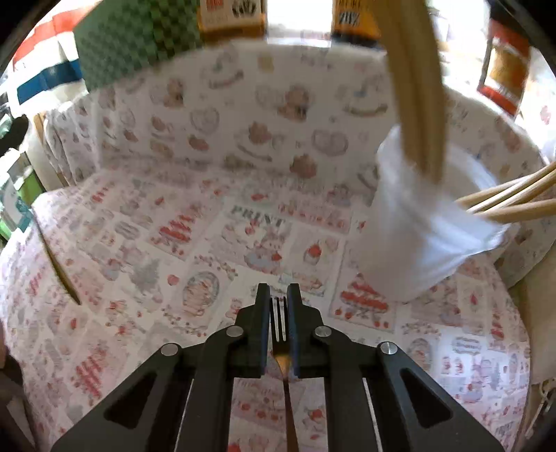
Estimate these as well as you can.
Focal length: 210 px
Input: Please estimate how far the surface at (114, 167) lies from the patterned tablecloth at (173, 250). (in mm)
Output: About 241 mm
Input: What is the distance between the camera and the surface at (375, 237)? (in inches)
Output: About 5.1 in
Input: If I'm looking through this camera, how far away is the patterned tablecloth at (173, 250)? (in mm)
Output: About 172 mm
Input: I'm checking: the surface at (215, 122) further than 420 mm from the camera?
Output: No
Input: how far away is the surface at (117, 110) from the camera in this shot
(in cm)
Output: About 19.9 cm
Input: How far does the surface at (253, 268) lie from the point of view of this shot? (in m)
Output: About 0.164 m
